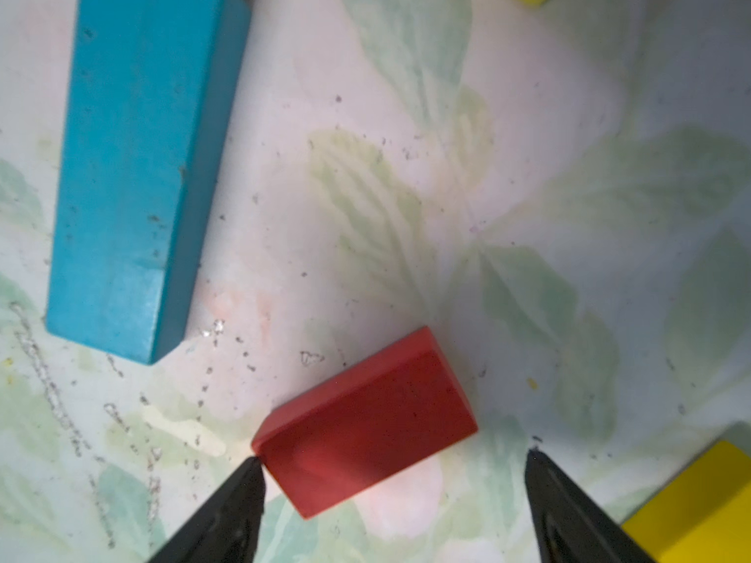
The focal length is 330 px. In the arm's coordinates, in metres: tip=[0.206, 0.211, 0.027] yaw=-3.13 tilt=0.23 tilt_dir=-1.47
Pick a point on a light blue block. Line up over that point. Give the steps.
Light blue block: at (160, 38)
Going straight down, the gripper lands at: (384, 460)
Gap right in the image: about -0.050 m
Gap up in the image: about 0.101 m
Image right, in the arm's axes = (cos(yaw), sin(yaw)) = (cos(-3.13), sin(-3.13)) = (-1.000, -0.012)
Image up, in the arm's axes = (-sin(yaw), cos(yaw)) = (0.012, -1.000)
Move = gap right * image right + gap up * image up = -0.050 * (-1.000, -0.012) + 0.101 * (0.012, -1.000) = (0.051, -0.100) m
Target = tip + move = (0.206, 0.211) + (0.051, -0.100) = (0.257, 0.111) m
Distance to move = sqrt(0.051^2 + (-0.100)^2) = 0.112 m
Lined up to begin with (within 0.02 m)? 0.112 >= 0.02, so no
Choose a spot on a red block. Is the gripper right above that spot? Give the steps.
Red block: at (390, 412)
Going straight down, the gripper lands at: (384, 460)
Gap right in the image: about 0.001 m
Gap up in the image: about 0.015 m
Image right, in the arm's axes = (cos(yaw), sin(yaw)) = (cos(-3.13), sin(-3.13)) = (-1.000, -0.012)
Image up, in the arm's axes = (-sin(yaw), cos(yaw)) = (0.012, -1.000)
Move = gap right * image right + gap up * image up = 0.001 * (-1.000, -0.012) + 0.015 * (0.012, -1.000) = (-0.001, -0.015) m
Target = tip + move = (0.206, 0.211) + (-0.001, -0.015) = (0.205, 0.196) m
Distance to move = sqrt((-0.001)^2 + (-0.015)^2) = 0.015 m
Lined up (within 0.02 m)? 0.015 < 0.02, so yes
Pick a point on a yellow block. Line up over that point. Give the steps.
Yellow block: at (725, 514)
Going straight down, the gripper lands at: (384, 460)
Gap right in the image: about 0.106 m
Gap up in the image: about -0.020 m
Image right, in the arm's axes = (cos(yaw), sin(yaw)) = (cos(-3.13), sin(-3.13)) = (-1.000, -0.012)
Image up, in the arm's axes = (-sin(yaw), cos(yaw)) = (0.012, -1.000)
Move = gap right * image right + gap up * image up = 0.106 * (-1.000, -0.012) + (-0.020) * (0.012, -1.000) = (-0.106, 0.019) m
Target = tip + move = (0.206, 0.211) + (-0.106, 0.019) = (0.100, 0.230) m
Distance to move = sqrt((-0.106)^2 + 0.019^2) = 0.108 m
Lined up to begin with (within 0.02 m)? 0.108 >= 0.02, so no
